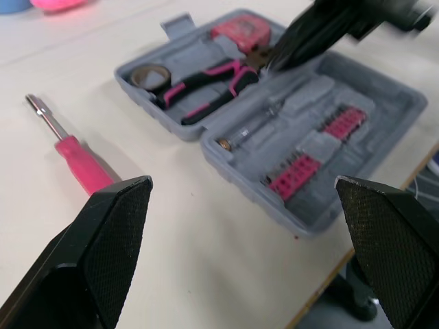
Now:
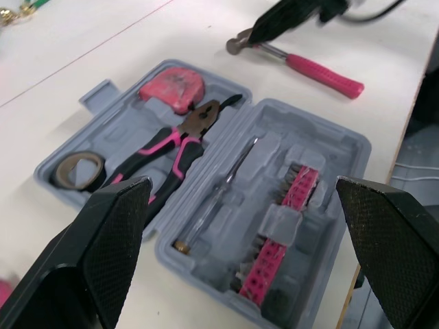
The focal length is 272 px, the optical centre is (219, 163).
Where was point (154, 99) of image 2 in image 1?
[223, 36]
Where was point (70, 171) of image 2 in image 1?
[141, 78]
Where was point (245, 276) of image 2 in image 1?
[275, 176]
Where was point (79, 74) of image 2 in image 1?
[162, 14]
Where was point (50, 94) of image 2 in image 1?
[136, 25]
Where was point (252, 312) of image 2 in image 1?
[276, 201]
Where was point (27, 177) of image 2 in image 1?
[109, 78]
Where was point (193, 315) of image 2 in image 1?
[221, 201]
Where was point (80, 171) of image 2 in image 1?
[150, 78]
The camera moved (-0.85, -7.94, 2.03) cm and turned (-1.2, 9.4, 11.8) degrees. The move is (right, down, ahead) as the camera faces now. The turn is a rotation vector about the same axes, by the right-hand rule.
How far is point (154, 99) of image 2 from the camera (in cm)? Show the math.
Same point in image 1: (223, 36)
Lens distortion: small
Without the rotation = (223, 36) rotated by (1.2, -9.4, -11.8) degrees = (151, 33)
Parallax in y = 33 - 99 = -66 px
Pixels from centre = 33 - 163 = -130 px
Depth = (focal length · move down - pixels from centre · move ahead) / parallax = (272 · (-7.94) - (-130) · 2.03) / (-66) = (-2159.68 - (-263.9)) / (-66) = -1895.78 / (-66) = 28.7 cm
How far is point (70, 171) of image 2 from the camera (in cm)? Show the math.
Same point in image 1: (141, 78)
Lens distortion: small
Without the rotation = (141, 78) rotated by (1.2, -9.4, -11.8) degrees = (71, 90)
Parallax in y = 90 - 171 = -81 px
Pixels from centre = 90 - 163 = -73 px
Depth = (focal length · move down - pixels from centre · move ahead) / parallax = (272 · (-7.94) - (-73) · 2.03) / (-81) = (-2159.68 - (-148.19)) / (-81) = -2011.49 / (-81) = 24.8 cm
